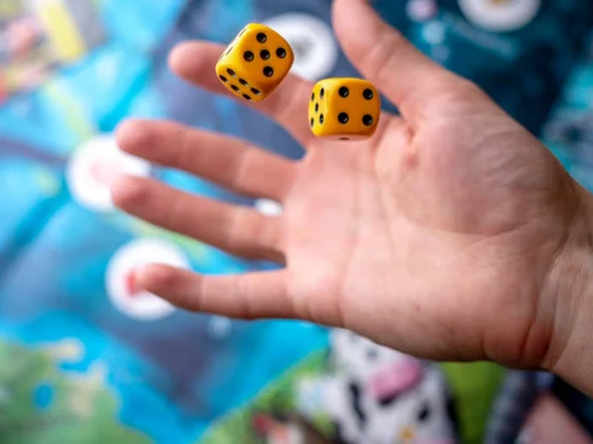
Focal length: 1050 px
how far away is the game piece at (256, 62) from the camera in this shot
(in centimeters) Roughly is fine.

29 centimeters.

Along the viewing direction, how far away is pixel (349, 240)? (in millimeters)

301 millimeters.

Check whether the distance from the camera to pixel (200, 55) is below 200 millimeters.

No.

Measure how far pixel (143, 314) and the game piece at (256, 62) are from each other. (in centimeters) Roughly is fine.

14 centimeters.

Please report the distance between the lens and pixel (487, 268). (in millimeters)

282 millimeters.

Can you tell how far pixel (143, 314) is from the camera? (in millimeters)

395 millimeters.

